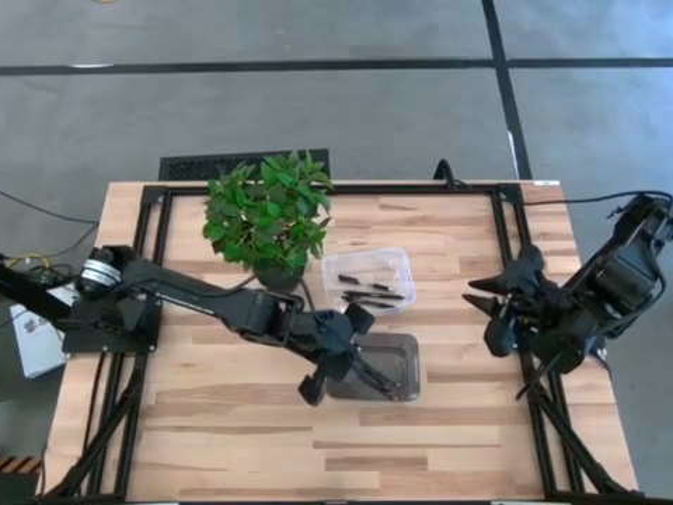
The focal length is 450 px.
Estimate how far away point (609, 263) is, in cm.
57.5
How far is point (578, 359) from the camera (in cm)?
56.6
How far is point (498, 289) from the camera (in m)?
0.749
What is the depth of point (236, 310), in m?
0.658
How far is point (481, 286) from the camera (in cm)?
76.2
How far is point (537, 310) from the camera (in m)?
0.658
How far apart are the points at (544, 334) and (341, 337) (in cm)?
27.4
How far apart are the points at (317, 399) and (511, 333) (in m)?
0.326
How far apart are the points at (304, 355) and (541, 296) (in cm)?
37.3
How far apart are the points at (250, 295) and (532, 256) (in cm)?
44.7
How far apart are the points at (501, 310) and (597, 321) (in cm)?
14.1
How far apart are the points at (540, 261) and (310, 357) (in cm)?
40.5
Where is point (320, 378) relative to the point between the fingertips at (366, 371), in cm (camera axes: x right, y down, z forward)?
-8.4, -0.1, -4.9
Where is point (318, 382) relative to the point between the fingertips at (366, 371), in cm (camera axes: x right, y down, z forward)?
-8.6, 0.7, -4.8
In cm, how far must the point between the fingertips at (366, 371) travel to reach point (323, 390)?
10.8
